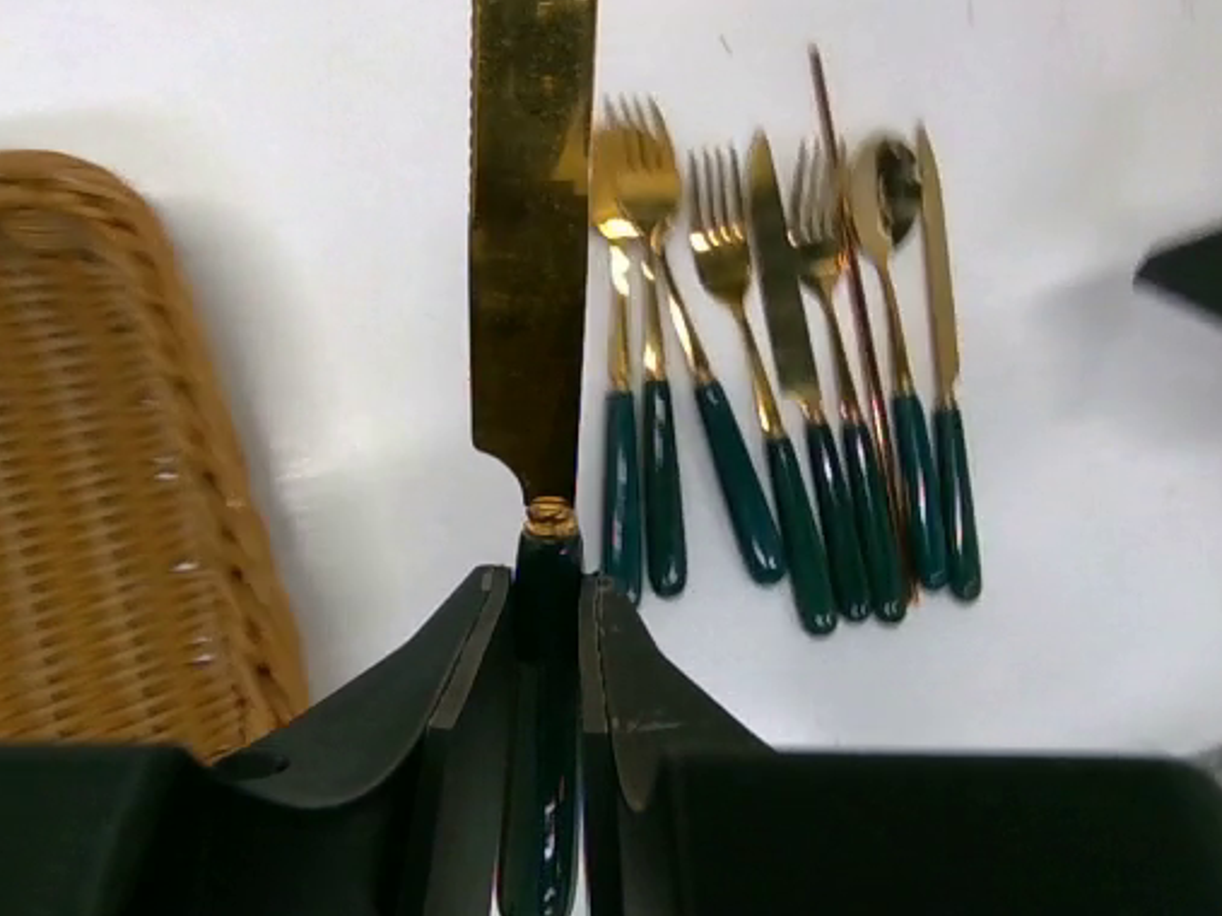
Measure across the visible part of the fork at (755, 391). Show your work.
Real size ≈ 18.9 cm
Edges: (703, 153), (808, 631)
Size in the image = √((808 - 703)² + (631 - 153)²) = 489 px
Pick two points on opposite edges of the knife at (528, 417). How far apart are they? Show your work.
Real size ≈ 1.5 cm
Edges: (474, 416), (578, 418)
Size in the image = √((578 - 474)² + (418 - 416)²) = 104 px
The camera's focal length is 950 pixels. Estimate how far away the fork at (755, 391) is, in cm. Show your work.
Depth = focal length × real size / size in the image = 950 × 18.9 / 489 = 36.7 cm
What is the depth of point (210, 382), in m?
0.266
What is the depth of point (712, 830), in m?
0.033
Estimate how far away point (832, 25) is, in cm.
38.0
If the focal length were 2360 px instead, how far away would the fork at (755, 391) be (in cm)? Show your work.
Depth = focal length × real size / size in the image = 2360 × 18.9 / 489 = 91.2 cm
